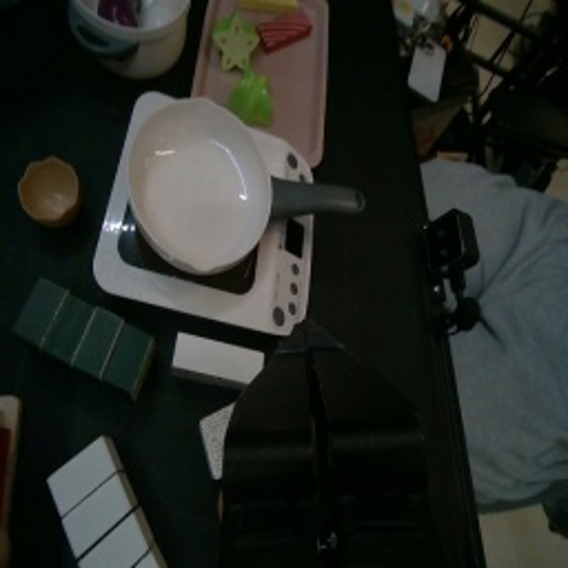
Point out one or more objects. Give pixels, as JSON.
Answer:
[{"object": "white pan", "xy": [198, 176]}]

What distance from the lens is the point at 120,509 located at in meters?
0.220

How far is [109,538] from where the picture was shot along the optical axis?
215 mm

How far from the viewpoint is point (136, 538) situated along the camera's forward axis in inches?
8.61

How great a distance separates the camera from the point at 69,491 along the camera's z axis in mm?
216

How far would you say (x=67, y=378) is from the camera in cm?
25.8
